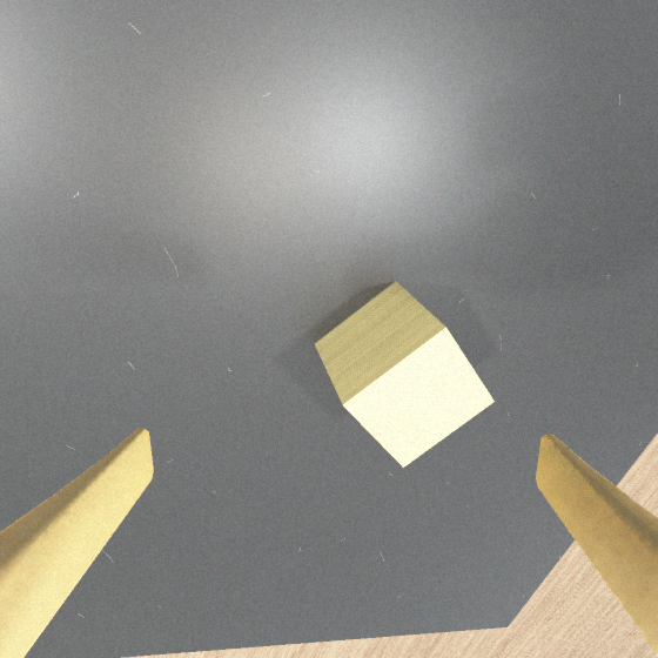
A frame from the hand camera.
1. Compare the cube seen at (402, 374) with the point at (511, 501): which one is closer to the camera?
The cube seen at (402, 374) is nearer the lens.
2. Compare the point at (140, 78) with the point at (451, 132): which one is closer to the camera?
The point at (140, 78) is nearer the lens.
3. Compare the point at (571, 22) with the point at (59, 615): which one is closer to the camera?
The point at (571, 22) is nearer the lens.
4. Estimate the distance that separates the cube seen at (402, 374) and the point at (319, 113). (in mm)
The distance is about 126 millimeters.
